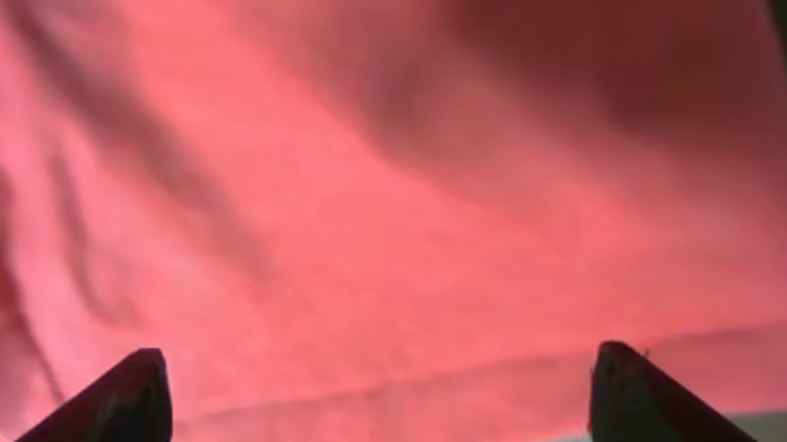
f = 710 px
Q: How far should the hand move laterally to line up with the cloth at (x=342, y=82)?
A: Left by 0.3 inches.
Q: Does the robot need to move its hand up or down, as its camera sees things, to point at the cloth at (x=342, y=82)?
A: Up.
